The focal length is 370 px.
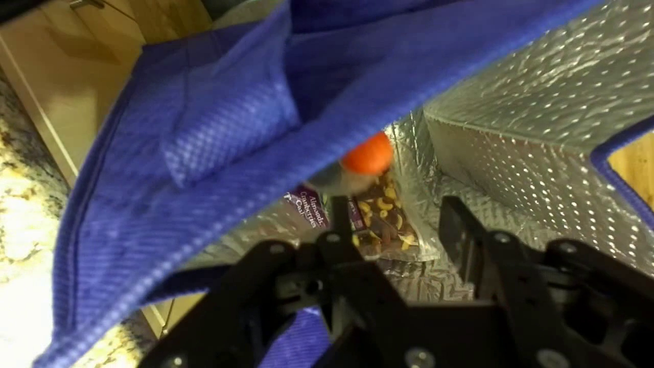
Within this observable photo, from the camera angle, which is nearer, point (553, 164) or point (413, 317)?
point (413, 317)

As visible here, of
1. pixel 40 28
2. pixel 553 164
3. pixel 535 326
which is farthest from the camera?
pixel 40 28

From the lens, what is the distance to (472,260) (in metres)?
0.139

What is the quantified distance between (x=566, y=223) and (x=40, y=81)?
16.78 inches

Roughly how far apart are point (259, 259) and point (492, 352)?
0.216 feet

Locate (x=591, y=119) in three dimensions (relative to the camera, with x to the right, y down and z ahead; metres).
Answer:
(0.133, -0.033, 0.190)

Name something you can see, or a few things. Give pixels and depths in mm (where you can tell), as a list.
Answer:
- nut pack (391,217): 422 mm
- blue bag (194,214)

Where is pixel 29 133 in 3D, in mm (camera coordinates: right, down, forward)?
(-183, -31, 229)

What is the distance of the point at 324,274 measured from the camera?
111 mm

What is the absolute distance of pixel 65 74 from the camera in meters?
0.385

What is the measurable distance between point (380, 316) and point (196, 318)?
1.69 inches

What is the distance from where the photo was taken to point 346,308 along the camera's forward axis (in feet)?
0.294

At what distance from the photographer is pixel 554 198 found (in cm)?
24.2

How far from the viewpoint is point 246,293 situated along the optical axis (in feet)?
0.318

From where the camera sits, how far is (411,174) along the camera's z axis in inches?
18.69

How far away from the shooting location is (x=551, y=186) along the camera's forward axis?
0.771ft

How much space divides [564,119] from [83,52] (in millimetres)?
518

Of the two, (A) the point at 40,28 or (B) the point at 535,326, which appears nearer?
(B) the point at 535,326
